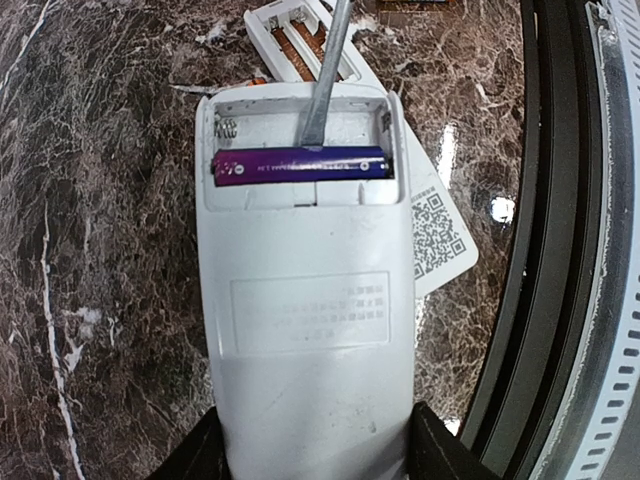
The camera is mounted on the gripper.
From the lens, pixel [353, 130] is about 9 cm away.
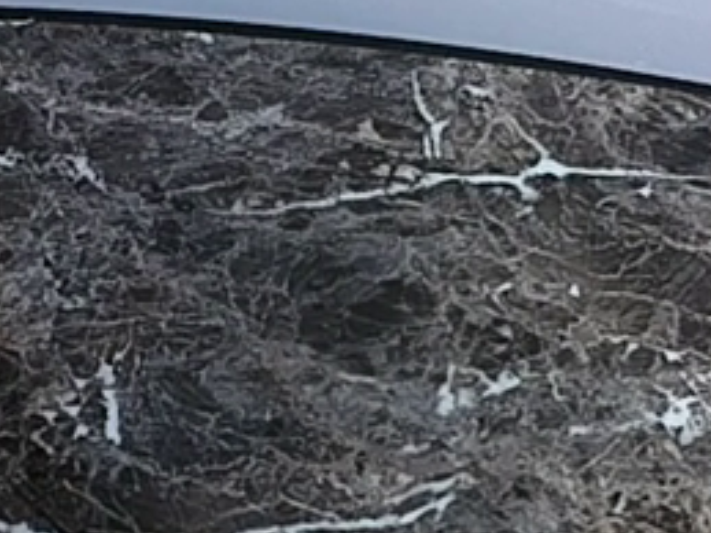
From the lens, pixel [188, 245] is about 45 cm away.
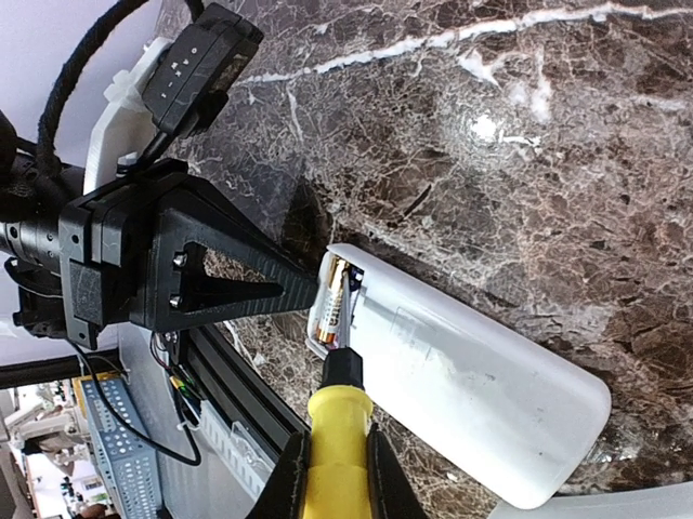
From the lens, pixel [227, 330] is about 27 cm away.
